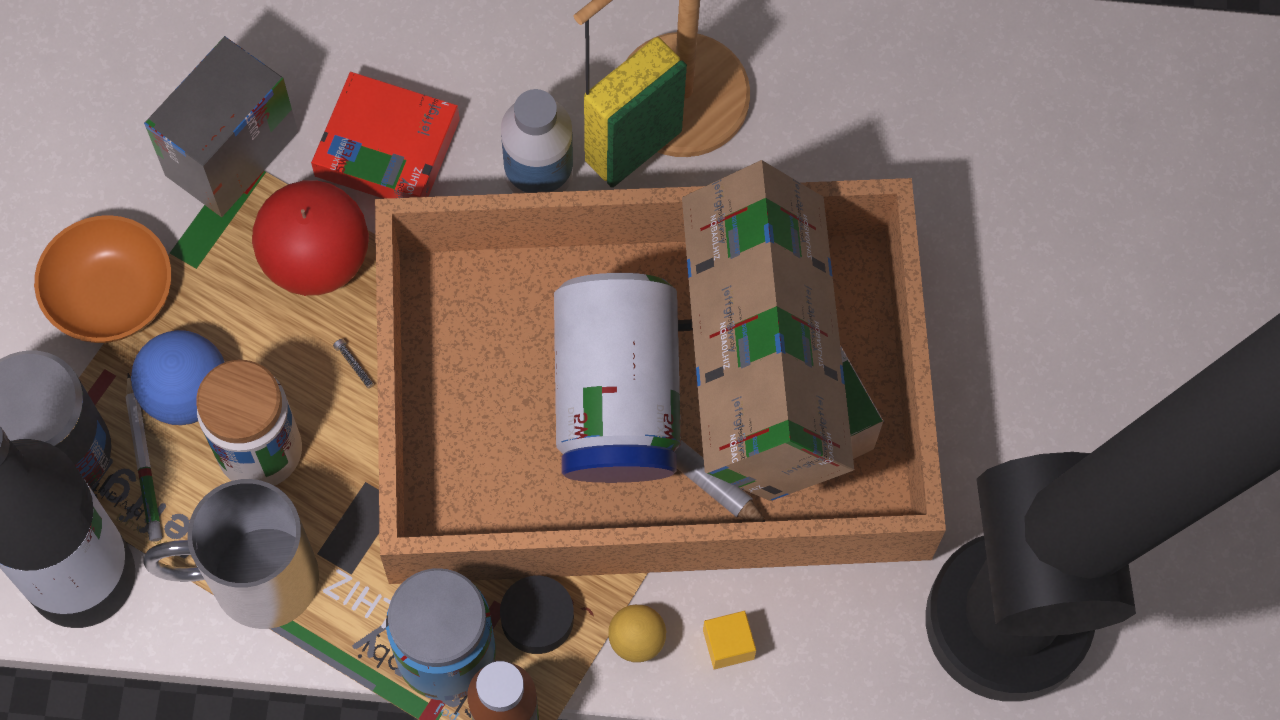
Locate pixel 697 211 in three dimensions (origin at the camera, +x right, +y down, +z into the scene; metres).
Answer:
(0.039, -0.102, 1.670)

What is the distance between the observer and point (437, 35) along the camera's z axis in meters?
1.846

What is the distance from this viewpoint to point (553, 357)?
1751 millimetres

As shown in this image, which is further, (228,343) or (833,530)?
(228,343)

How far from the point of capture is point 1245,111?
1.834 metres

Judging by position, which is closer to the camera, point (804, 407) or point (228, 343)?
point (804, 407)

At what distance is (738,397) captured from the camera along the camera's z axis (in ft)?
5.227

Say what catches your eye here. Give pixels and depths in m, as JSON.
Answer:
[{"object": "jar", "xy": [248, 422], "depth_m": 1.614}, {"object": "cube", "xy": [729, 640], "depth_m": 1.657}]

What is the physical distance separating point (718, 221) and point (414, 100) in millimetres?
280

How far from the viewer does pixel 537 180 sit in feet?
5.781

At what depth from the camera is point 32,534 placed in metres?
1.495

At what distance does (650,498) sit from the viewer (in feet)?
5.630

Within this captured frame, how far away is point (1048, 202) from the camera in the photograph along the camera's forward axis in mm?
1806

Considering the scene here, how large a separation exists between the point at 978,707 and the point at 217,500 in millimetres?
537

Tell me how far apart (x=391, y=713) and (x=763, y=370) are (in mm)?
1083

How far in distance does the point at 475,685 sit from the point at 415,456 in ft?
0.685

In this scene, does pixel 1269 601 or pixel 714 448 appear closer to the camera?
pixel 714 448

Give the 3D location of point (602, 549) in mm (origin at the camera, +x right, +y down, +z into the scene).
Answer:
(-25, 128, 1638)
